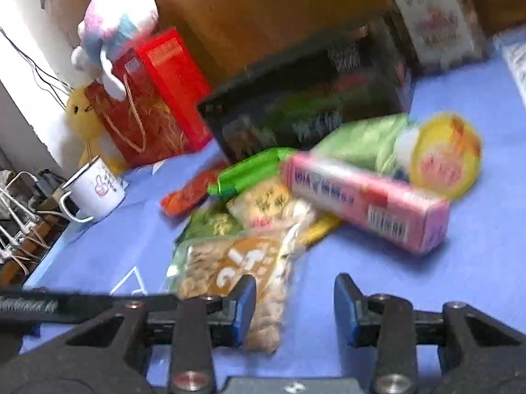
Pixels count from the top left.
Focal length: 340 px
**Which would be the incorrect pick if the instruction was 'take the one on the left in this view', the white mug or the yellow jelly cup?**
The yellow jelly cup

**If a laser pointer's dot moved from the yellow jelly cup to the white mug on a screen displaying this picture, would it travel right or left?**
Left

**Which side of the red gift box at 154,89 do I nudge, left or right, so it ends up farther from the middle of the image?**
Right

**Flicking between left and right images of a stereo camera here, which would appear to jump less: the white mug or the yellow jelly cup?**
The white mug

